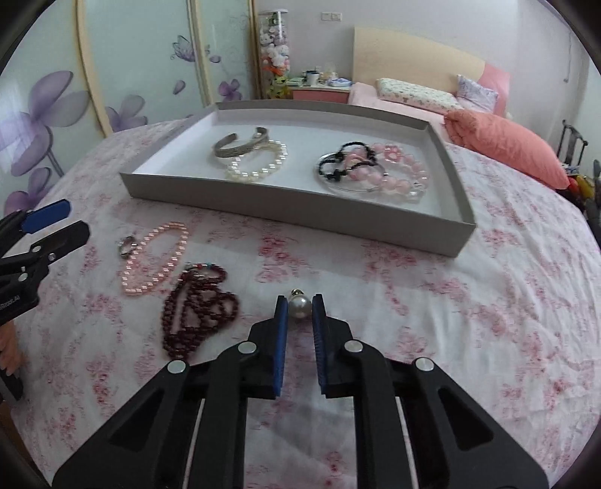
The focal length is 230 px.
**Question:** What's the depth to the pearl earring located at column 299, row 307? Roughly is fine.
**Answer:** 12 centimetres.

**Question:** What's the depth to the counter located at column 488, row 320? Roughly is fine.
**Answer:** 11 centimetres.

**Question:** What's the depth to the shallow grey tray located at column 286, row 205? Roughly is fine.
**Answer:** 15 centimetres.

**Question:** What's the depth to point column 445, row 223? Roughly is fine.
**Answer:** 13 centimetres.

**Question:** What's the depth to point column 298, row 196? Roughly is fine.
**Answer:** 14 centimetres.

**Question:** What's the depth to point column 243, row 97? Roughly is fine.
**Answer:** 167 centimetres.

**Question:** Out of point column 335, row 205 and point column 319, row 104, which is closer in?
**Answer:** Pretty sure it's point column 335, row 205.

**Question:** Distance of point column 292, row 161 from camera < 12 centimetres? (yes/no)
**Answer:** No.

